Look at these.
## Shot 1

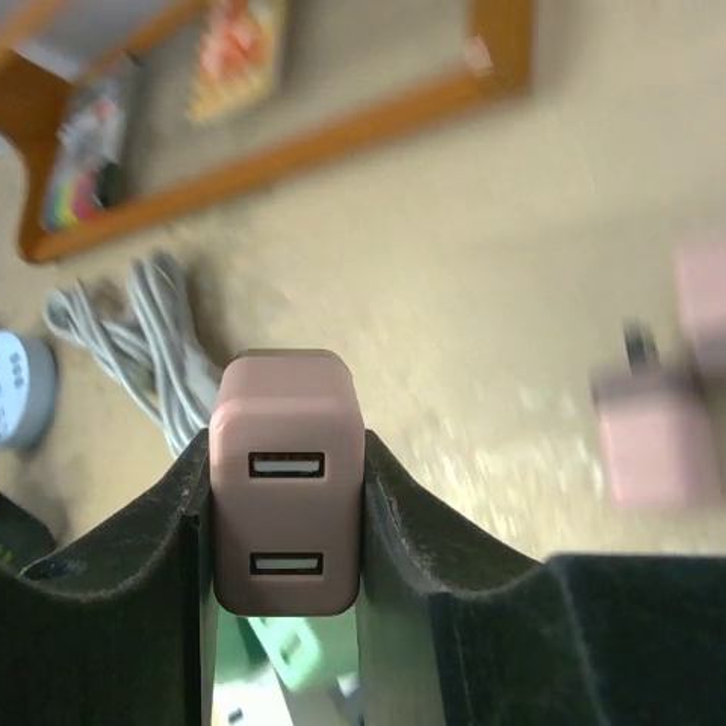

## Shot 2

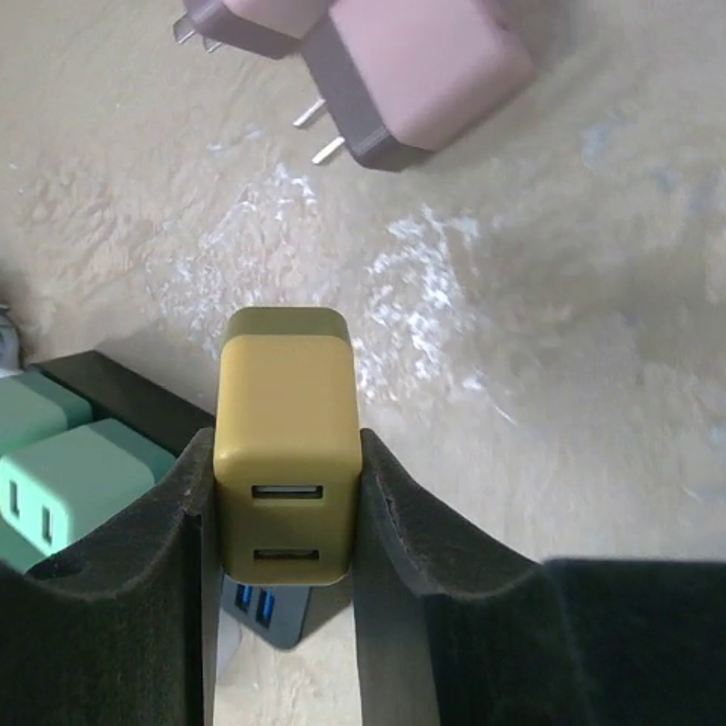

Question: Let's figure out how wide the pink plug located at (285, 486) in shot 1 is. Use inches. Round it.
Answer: 1

